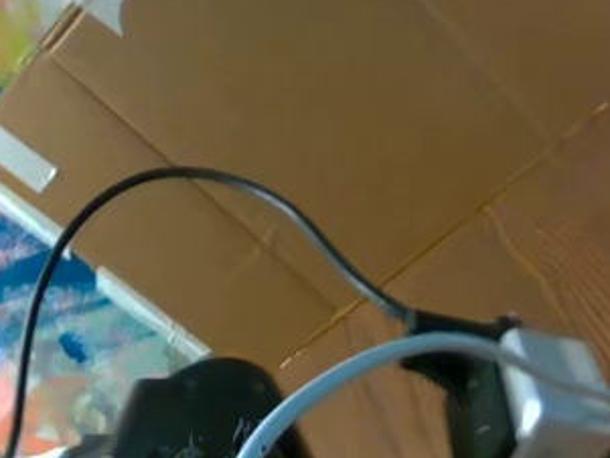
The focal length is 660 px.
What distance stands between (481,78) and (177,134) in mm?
410

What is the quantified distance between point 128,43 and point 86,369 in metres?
0.552

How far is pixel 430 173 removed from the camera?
963 mm

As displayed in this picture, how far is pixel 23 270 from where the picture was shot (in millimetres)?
973

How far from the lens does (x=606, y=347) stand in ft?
2.213

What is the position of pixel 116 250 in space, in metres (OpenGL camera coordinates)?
(-0.287, -0.032, -0.972)

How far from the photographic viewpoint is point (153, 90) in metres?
0.877

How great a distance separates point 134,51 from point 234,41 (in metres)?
0.132

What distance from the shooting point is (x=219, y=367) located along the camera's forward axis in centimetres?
24.0

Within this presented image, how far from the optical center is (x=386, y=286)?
1.022 m

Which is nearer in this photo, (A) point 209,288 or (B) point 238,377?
(B) point 238,377

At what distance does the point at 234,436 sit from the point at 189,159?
0.737 meters

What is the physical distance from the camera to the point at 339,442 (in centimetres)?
85.4

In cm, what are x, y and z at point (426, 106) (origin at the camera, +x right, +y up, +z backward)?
(15.9, 16.4, -92.2)

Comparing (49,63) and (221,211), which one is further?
(221,211)

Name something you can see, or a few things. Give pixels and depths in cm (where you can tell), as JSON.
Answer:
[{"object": "cardboard box", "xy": [377, 78], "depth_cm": 89.9}, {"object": "white cable", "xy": [347, 369]}]

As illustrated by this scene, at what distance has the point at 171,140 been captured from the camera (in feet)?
2.982

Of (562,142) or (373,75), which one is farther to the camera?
(562,142)
